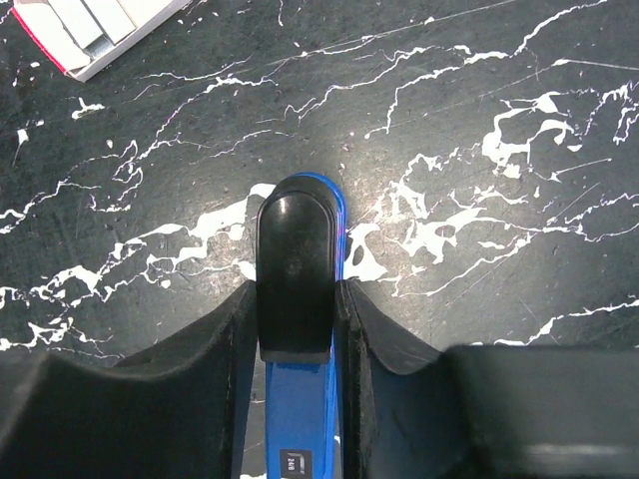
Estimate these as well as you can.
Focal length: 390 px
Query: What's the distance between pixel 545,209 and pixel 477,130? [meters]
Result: Looks like 0.049m.
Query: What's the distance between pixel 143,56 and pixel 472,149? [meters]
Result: Looks like 0.160m.
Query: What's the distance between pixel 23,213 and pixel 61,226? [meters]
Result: Looks like 0.020m.
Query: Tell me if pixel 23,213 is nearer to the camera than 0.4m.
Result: yes
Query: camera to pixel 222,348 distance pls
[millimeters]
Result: It's about 81mm away.
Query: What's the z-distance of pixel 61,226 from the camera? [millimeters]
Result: 190mm.
